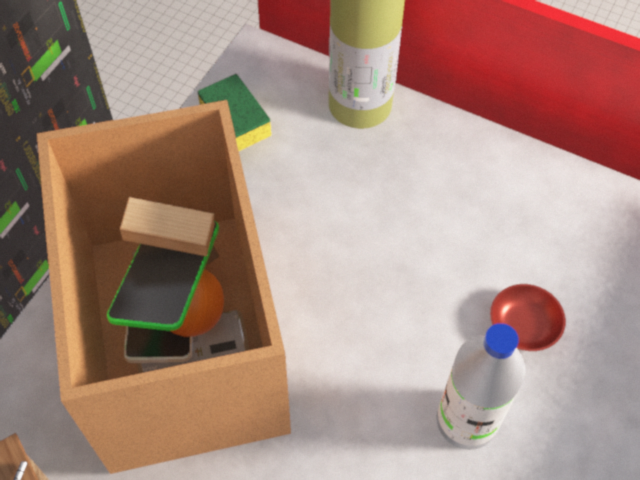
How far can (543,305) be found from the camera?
1.068 m

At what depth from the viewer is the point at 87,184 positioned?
1007 mm

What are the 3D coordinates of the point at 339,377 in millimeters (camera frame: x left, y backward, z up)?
(-22, -1030, -158)

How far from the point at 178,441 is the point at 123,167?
30.5cm

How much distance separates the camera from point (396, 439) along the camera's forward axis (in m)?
0.992

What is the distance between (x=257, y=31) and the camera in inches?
51.36

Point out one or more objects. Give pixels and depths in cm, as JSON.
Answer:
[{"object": "bowl", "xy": [530, 315], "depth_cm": 106.7}, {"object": "block", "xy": [167, 226], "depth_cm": 92.4}]

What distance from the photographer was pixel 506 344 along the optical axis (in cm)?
81.4

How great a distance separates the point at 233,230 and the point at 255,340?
6.08 inches

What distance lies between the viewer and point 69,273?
0.899 metres

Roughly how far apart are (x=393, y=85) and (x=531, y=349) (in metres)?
0.391

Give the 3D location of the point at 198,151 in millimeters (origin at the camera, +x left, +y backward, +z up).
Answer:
(136, -1003, 99)

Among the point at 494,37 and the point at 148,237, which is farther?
the point at 494,37

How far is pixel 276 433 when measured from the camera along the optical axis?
98.3cm

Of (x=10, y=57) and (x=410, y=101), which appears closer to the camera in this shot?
(x=410, y=101)

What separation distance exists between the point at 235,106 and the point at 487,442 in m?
0.536

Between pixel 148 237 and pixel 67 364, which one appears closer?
pixel 67 364

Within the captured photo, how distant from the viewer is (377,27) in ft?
3.450
